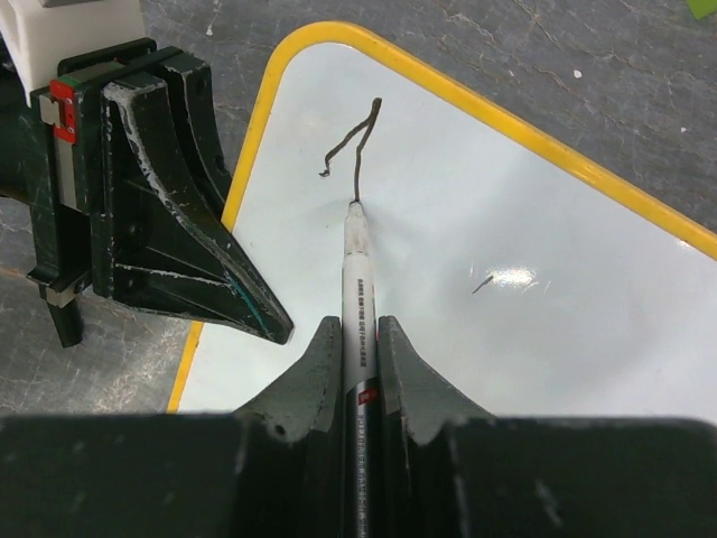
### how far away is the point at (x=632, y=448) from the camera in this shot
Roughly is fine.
About 3 cm.

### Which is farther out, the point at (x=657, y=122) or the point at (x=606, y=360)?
The point at (x=657, y=122).

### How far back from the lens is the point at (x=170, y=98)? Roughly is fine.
About 18 cm.

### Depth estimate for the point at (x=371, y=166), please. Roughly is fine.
About 17 cm.

